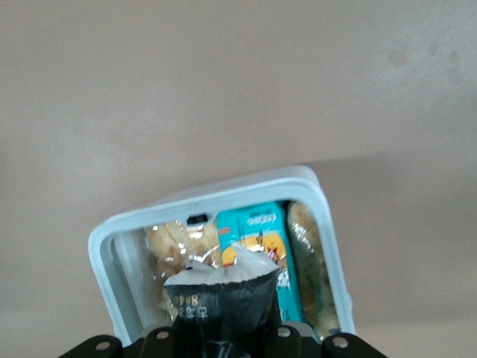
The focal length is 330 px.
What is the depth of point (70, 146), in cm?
31.9
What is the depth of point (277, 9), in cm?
26.6
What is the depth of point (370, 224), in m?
0.287
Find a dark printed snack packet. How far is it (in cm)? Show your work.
Pixel: (222, 304)
Endpoints: (179, 315), (268, 319)
Size in pixels = sqrt((268 - 179)^2 + (319 - 315)^2) = 89 px
Physical size: about 3.2 cm
Distance from the camera = focal length * physical size / size in pixels = 330 * 3.2 / 89 = 11.9 cm
